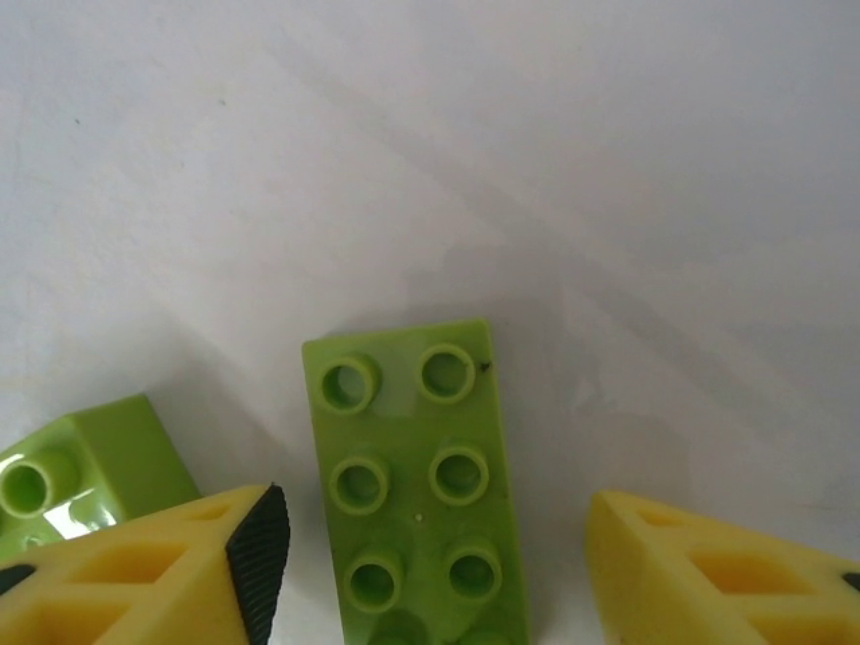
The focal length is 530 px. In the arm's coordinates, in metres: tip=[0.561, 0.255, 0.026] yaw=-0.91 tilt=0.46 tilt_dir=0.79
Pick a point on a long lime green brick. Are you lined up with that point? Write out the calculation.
Long lime green brick: pixel (405, 399)
Going straight down, the gripper lands at: (435, 511)
Error right in the image: about -0.005 m
Error up in the image: about 0.020 m
Image right, in the arm's axes = (cos(yaw), sin(yaw)) = (cos(-0.91), sin(-0.91)) = (0.614, -0.790)
Image up, in the arm's axes = (-sin(yaw), cos(yaw)) = (0.790, 0.614)
Move = error right * image right + error up * image up = -0.005 * (0.614, -0.790) + 0.020 * (0.790, 0.614) = (0.013, 0.016) m
New position = tip + move = (0.561, 0.255) + (0.013, 0.016) = (0.574, 0.271) m
Distance to move = sqrt(0.013^2 + 0.016^2) = 0.021 m
Lined up (within 0.02 m)? 0.021 >= 0.02, so no
